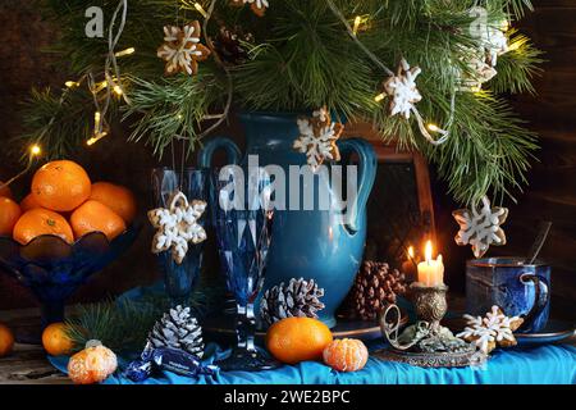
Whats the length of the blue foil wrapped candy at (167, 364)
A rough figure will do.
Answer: 0.1 m
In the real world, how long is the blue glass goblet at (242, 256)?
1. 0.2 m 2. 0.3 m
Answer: 1
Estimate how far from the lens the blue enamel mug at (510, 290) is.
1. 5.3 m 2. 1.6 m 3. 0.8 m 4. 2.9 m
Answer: 2
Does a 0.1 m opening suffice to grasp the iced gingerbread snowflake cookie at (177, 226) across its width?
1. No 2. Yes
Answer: 2
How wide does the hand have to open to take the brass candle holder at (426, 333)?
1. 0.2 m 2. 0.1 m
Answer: 2
